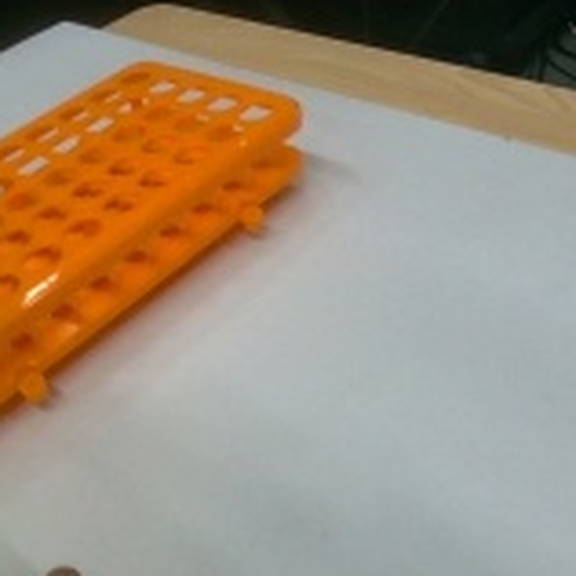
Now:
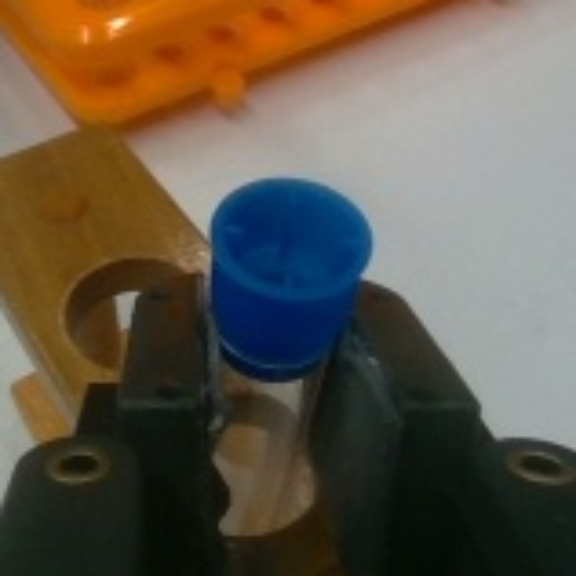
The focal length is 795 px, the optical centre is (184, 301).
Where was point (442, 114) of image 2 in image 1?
[222, 353]
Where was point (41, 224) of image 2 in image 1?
out of view
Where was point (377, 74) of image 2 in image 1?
[164, 331]
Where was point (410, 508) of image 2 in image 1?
out of view
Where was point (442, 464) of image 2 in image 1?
on the gripper
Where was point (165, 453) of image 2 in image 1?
on the gripper
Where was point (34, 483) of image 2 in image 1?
on the gripper
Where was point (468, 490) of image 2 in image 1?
on the gripper
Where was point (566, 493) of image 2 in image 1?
on the gripper
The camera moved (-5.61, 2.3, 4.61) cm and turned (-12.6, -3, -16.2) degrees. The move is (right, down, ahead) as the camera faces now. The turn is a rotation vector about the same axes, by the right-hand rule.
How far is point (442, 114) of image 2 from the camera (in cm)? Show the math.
In image 1: (222, 353)
Lens distortion: small
Corrected for the turn = (222, 353) rotated by (12.6, 3, 16.2) degrees = (273, 194)
Parallax in x = 273 - 442 = -169 px
Pixels from centre = 273 - 184 = 89 px
Depth = (focal length * move right - pixels from centre * move ahead) / parallax = (795 * (-5.61) - 89 * 4.61) / (-169) = (-4459.95 - 410.29) / (-169) = -4870.24 / (-169) = 28.8 cm
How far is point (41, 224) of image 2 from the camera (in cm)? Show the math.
In image 1: out of view, so can't triangulate
Depth ~ 13.7 cm
